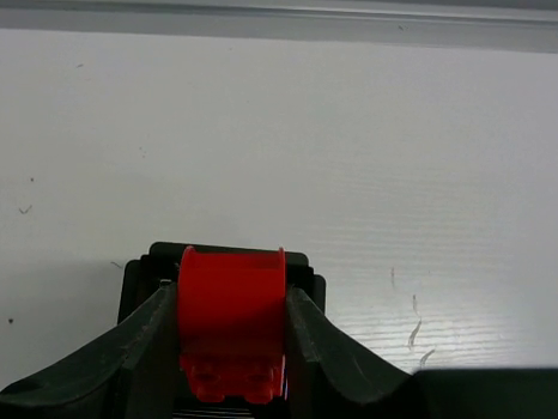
> Estimate the distance between the camera and the surface at (x=273, y=20). (in mm)
356 mm.
> When you look at this picture and think about how far things are from the camera, which would you say is nearer, the surface at (x=507, y=31) or the surface at (x=261, y=181)?
The surface at (x=261, y=181).
> Please report the distance between the lens and the surface at (x=350, y=117). (in mm)
346 mm.
> The surface at (x=198, y=143) closer than 700 mm to the lens?
Yes.
> Along the viewing direction, how far away is the surface at (x=255, y=223)? (in mm)
314 mm.
